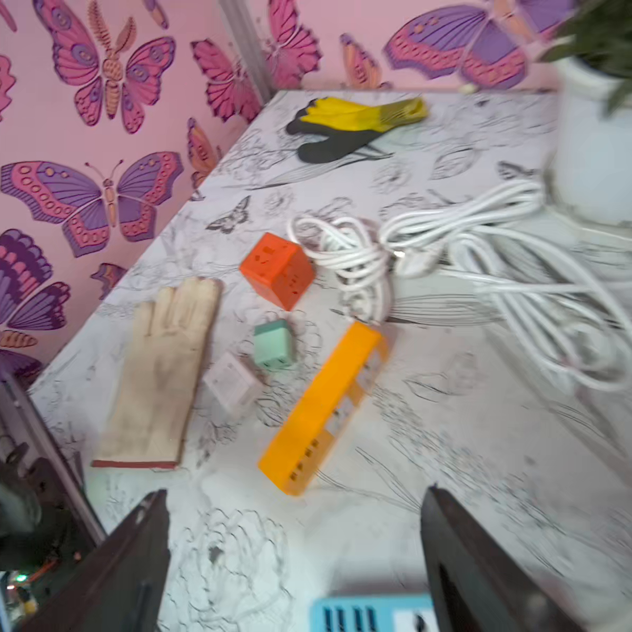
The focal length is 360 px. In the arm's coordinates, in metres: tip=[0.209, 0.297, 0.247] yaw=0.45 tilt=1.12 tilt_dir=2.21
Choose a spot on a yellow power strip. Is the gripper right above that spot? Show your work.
Yellow power strip: pixel (324, 407)
Going straight down, the gripper lands at: (411, 558)
Gap right in the image ≈ -0.051 m
Gap up in the image ≈ 0.104 m
Image right, in the arm's axes = (cos(yaw), sin(yaw)) = (cos(0.45), sin(0.45)) = (0.900, 0.435)
Image up, in the arm's axes = (-sin(yaw), cos(yaw)) = (-0.435, 0.900)
Move = gap right * image right + gap up * image up = -0.051 * (0.900, 0.435) + 0.104 * (-0.435, 0.900) = (-0.091, 0.071) m
Target = tip + move = (0.209, 0.297) + (-0.091, 0.071) = (0.118, 0.368) m
Distance to move = sqrt((-0.091)^2 + 0.071^2) = 0.115 m
Lined up (within 0.02 m)? 0.115 >= 0.02, so no
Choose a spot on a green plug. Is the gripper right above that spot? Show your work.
Green plug: pixel (274, 343)
Going straight down, the gripper lands at: (411, 558)
Gap right in the image ≈ -0.114 m
Gap up in the image ≈ 0.190 m
Image right, in the arm's axes = (cos(yaw), sin(yaw)) = (cos(0.45), sin(0.45)) = (0.900, 0.435)
Image up, in the arm's axes = (-sin(yaw), cos(yaw)) = (-0.435, 0.900)
Move = gap right * image right + gap up * image up = -0.114 * (0.900, 0.435) + 0.190 * (-0.435, 0.900) = (-0.185, 0.121) m
Target = tip + move = (0.209, 0.297) + (-0.185, 0.121) = (0.024, 0.418) m
Distance to move = sqrt((-0.185)^2 + 0.121^2) = 0.221 m
Lined up (within 0.02 m)? 0.221 >= 0.02, so no
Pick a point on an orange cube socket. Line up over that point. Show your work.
Orange cube socket: pixel (278, 268)
Going straight down, the gripper lands at: (411, 558)
Gap right in the image ≈ -0.095 m
Gap up in the image ≈ 0.259 m
Image right, in the arm's axes = (cos(yaw), sin(yaw)) = (cos(0.45), sin(0.45)) = (0.900, 0.435)
Image up, in the arm's axes = (-sin(yaw), cos(yaw)) = (-0.435, 0.900)
Move = gap right * image right + gap up * image up = -0.095 * (0.900, 0.435) + 0.259 * (-0.435, 0.900) = (-0.198, 0.192) m
Target = tip + move = (0.209, 0.297) + (-0.198, 0.192) = (0.011, 0.489) m
Distance to move = sqrt((-0.198)^2 + 0.192^2) = 0.276 m
Lined up to begin with (within 0.02 m)? 0.276 >= 0.02, so no
